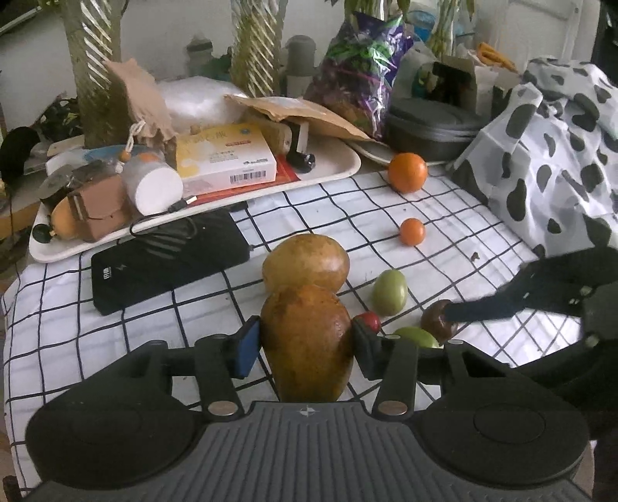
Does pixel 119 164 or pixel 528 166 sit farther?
pixel 528 166

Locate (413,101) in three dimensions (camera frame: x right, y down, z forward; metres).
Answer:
(0.179, -0.260, 0.407)

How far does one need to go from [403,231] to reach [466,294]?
0.293 ft

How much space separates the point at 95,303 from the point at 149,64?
2.498ft

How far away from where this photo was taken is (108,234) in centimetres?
22.7

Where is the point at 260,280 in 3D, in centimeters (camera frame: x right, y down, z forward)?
(-3.8, 1.9, 23.5)

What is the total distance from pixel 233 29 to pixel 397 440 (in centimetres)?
46.2

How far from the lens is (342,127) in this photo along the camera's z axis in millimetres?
306

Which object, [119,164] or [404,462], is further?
[119,164]

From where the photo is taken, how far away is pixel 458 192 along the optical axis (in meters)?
0.366

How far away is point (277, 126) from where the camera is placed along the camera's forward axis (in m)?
0.346

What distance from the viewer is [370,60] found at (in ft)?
1.074

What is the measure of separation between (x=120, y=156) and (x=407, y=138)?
1.194 ft

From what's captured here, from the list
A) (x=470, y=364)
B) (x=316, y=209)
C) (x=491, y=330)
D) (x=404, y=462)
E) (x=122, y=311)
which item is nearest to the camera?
(x=404, y=462)

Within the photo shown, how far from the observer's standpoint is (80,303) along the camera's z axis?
7.55 inches

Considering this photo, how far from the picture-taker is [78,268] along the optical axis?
214 millimetres

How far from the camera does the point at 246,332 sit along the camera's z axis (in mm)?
123

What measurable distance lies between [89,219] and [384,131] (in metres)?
0.393

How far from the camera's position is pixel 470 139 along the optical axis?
0.366m

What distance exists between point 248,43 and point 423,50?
421 mm

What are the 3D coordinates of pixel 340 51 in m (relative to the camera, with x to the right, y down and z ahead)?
(0.051, -0.307, 0.347)

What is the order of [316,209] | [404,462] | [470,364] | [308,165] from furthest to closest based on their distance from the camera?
[308,165] → [316,209] → [470,364] → [404,462]

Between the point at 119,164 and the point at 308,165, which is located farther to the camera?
the point at 308,165
